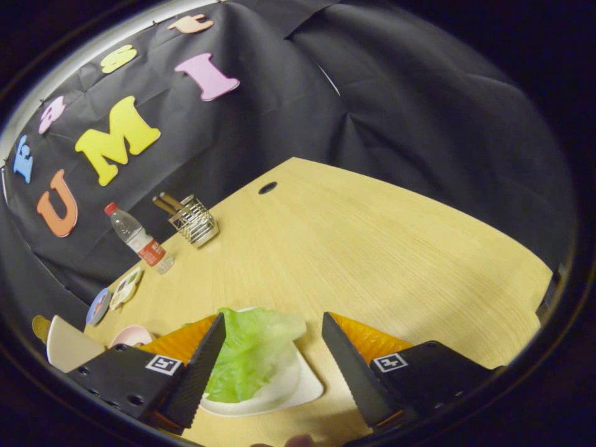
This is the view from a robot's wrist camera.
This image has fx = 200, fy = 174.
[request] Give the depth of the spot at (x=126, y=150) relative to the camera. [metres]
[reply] It's roughly 0.526 m from the lens.
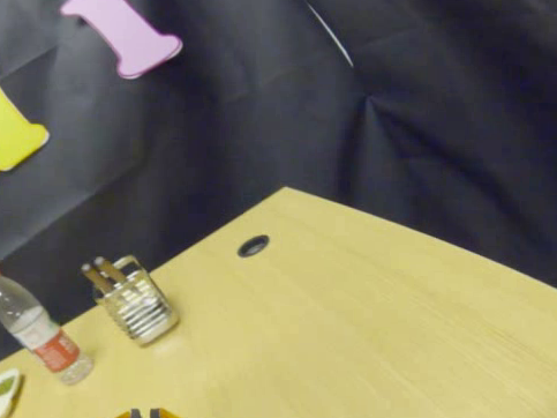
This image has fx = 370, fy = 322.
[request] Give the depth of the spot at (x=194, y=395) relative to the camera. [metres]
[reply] It's roughly 0.340 m from the lens.
